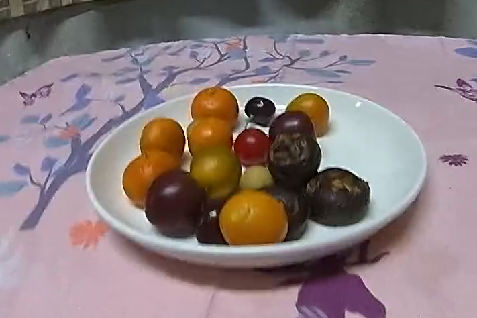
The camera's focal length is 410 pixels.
The real width of the orange at (253, 217) is roughly 3.5 centimetres.
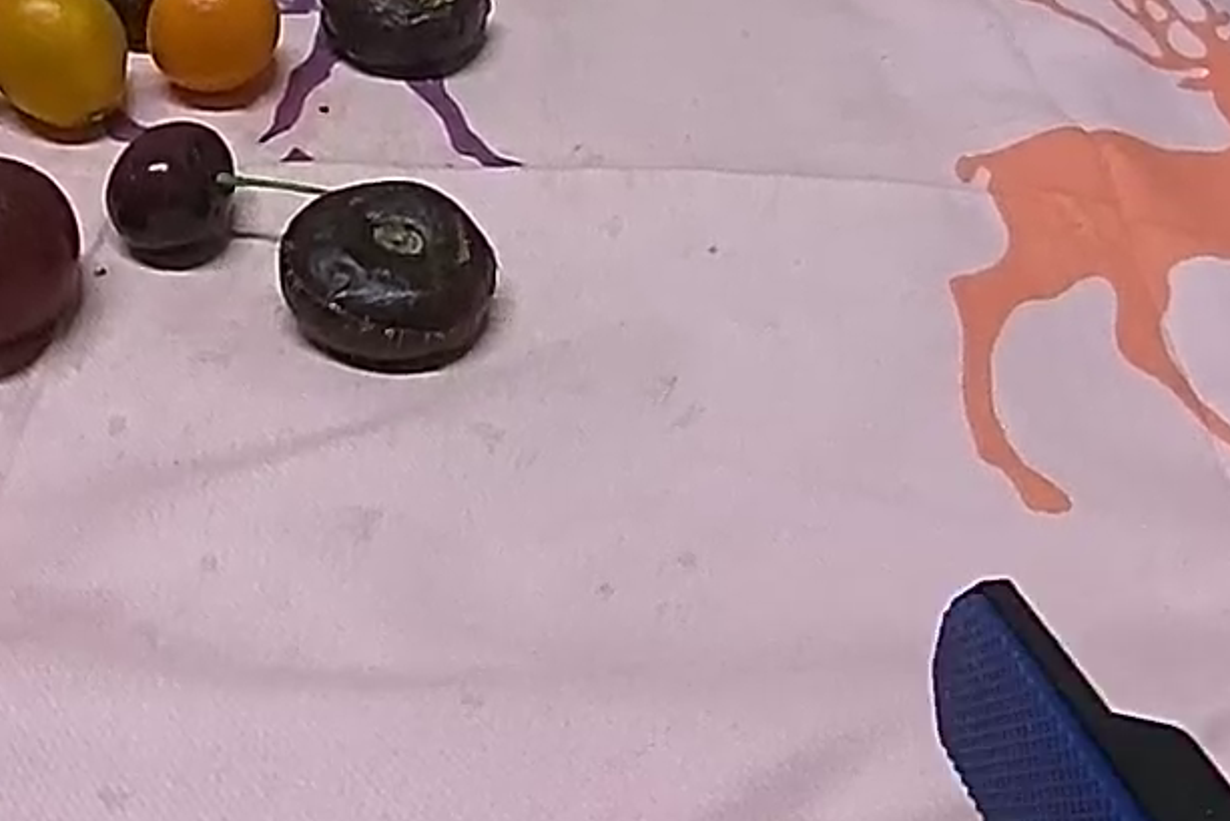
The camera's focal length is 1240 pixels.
The real width of the dark wrinkled fruit at (388, 265) is roughly 4.3 centimetres.
